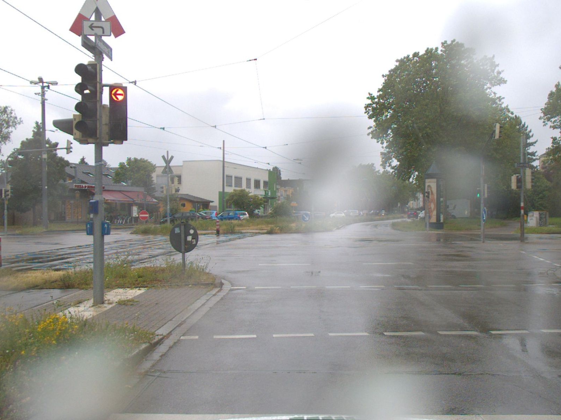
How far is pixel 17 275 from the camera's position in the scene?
12.7m

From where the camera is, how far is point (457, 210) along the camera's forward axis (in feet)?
256

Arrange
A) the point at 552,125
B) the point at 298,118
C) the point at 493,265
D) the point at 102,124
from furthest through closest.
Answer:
the point at 552,125, the point at 298,118, the point at 493,265, the point at 102,124

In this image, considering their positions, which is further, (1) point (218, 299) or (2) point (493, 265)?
(2) point (493, 265)

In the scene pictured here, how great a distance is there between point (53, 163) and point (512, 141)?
4059cm

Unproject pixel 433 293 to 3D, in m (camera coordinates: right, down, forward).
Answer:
(2.86, 1.48, 10.44)

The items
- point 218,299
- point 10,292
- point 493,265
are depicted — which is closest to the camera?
point 218,299

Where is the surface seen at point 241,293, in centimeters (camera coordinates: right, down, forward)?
(-70, 142, 1017)

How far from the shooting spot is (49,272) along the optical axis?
13279mm

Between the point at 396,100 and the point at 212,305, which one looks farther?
the point at 396,100

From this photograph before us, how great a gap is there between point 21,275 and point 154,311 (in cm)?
592

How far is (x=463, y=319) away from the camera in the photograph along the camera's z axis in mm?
7722

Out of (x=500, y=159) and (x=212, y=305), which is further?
(x=500, y=159)

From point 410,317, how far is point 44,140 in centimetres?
4036

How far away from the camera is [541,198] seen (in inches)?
2726

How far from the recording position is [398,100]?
49417 mm

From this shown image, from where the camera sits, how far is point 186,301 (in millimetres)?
9253

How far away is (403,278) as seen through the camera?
1230cm

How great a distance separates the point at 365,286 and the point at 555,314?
3.70m

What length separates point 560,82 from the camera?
1608 inches

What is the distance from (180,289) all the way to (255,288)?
1380 millimetres

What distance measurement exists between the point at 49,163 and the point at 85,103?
147 feet

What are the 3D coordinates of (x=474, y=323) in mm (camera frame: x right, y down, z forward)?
(2603, 1464, 7518)
